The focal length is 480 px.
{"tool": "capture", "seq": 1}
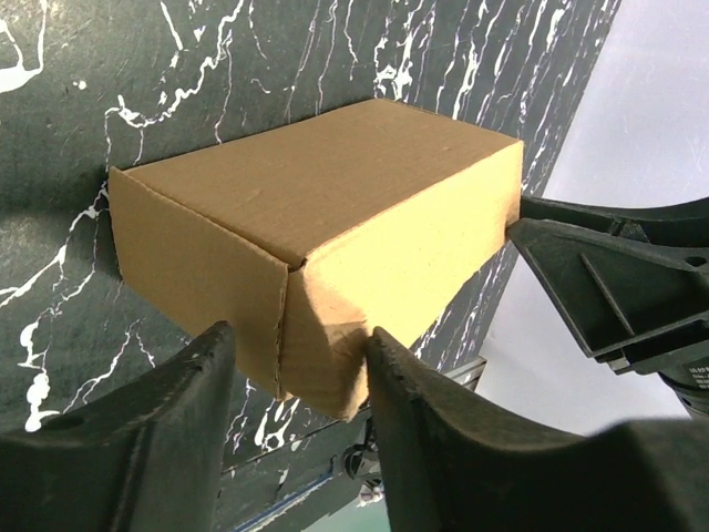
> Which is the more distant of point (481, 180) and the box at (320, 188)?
Comparing the box at (320, 188) and point (481, 180), the more distant object is point (481, 180).
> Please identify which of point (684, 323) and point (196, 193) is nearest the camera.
In the depth comparison of point (684, 323) and point (196, 193), the closer one is point (196, 193).
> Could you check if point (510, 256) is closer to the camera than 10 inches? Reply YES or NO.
NO.
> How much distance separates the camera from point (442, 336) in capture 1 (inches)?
From the lens, point (442, 336) in capture 1 is about 23.3 inches away.
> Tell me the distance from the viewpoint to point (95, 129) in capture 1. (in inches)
The range from the camera to point (95, 129) in capture 1 is 6.3 inches.
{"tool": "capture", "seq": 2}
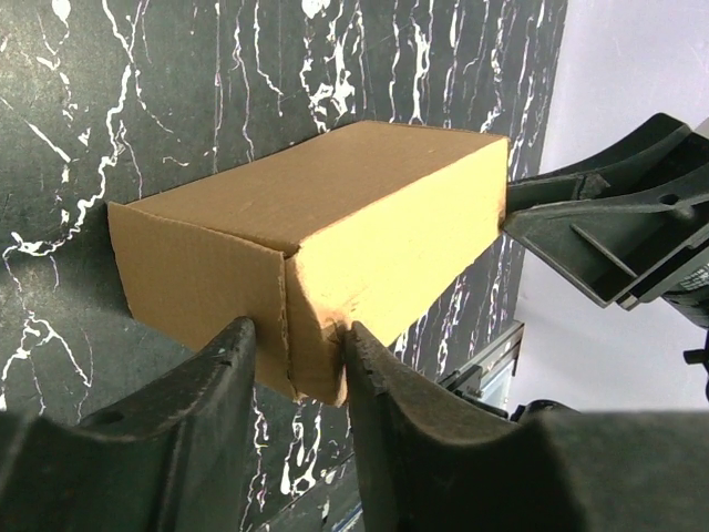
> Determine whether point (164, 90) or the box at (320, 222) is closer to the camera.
In the depth comparison of point (164, 90) and the box at (320, 222), the closer one is the box at (320, 222).
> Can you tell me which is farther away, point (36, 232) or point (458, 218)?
Of the two, point (36, 232) and point (458, 218), the farther is point (458, 218).
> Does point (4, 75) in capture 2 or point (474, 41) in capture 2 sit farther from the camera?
Between point (4, 75) in capture 2 and point (474, 41) in capture 2, the more distant from the lens is point (474, 41) in capture 2.
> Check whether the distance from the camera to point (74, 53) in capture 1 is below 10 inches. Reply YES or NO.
YES.
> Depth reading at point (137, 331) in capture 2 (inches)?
The range from the camera to point (137, 331) in capture 2 is 7.8 inches.
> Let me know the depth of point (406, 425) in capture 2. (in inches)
Point (406, 425) in capture 2 appears at a camera distance of 2.8 inches.
